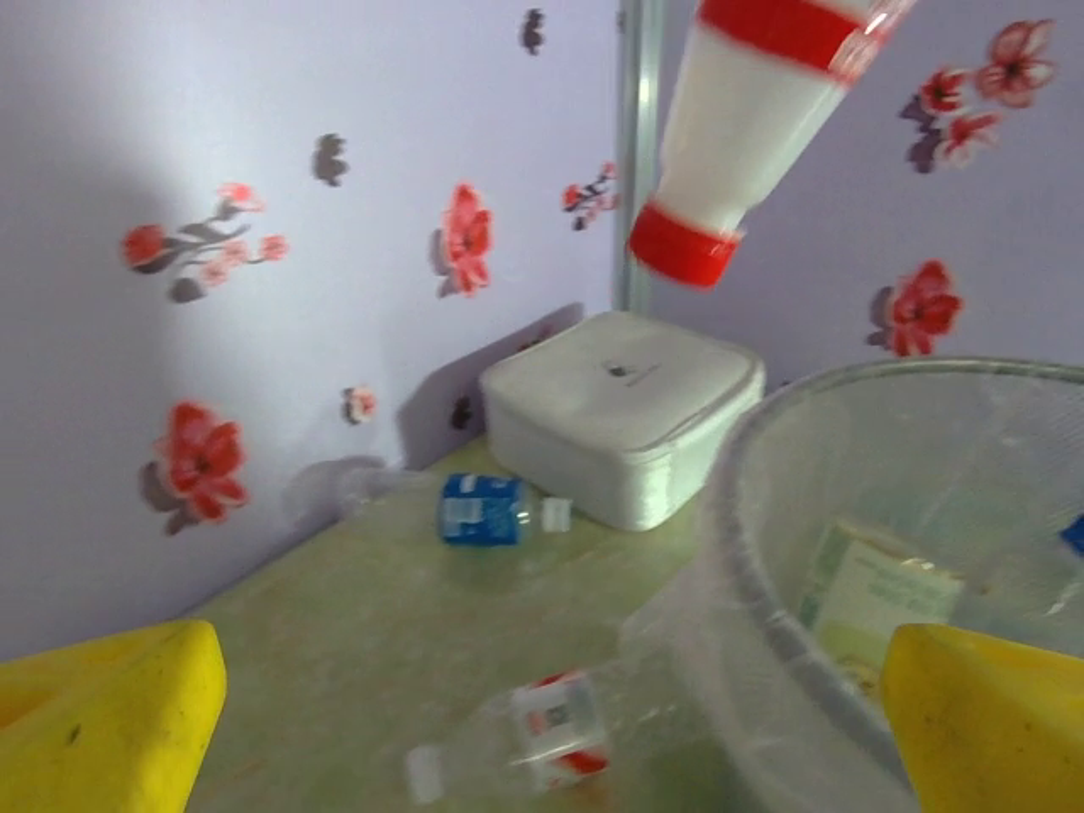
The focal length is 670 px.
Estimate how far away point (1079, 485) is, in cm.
32.1
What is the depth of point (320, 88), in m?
0.532
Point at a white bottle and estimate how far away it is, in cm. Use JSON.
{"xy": [769, 66], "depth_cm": 15.5}
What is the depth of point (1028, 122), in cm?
59.3
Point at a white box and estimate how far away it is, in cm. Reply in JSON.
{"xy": [615, 414], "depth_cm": 63.7}
